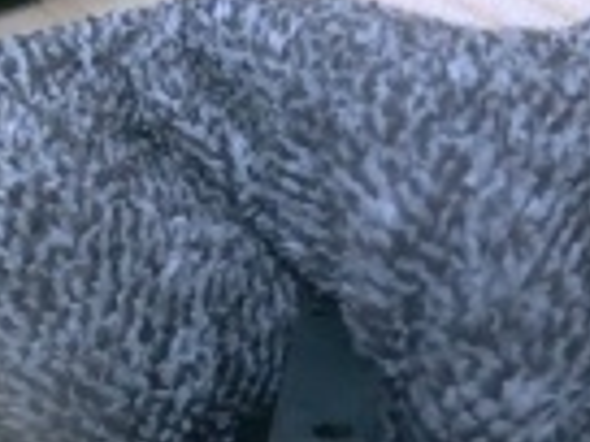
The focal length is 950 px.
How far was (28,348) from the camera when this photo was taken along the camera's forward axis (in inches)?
3.21

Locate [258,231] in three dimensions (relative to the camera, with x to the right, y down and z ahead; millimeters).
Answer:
(-3, 1, 86)

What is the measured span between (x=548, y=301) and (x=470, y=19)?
8.3 centimetres

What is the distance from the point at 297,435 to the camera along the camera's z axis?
68 mm

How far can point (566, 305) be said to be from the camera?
72mm

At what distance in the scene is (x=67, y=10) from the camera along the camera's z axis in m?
0.160

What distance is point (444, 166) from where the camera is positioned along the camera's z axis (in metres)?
0.077

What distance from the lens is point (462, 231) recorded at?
7.4cm

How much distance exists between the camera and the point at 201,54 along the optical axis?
0.089 metres

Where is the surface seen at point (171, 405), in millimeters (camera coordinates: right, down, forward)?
(-10, 16, 79)

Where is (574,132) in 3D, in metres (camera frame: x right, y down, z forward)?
(0.024, -0.007, 0.079)

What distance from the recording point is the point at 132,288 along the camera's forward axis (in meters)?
0.080

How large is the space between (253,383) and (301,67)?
2.8cm

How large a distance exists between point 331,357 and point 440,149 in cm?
1.9

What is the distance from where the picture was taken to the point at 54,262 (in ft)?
0.270

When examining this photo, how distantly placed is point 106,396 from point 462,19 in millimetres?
90

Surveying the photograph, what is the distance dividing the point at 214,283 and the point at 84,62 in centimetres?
2.6
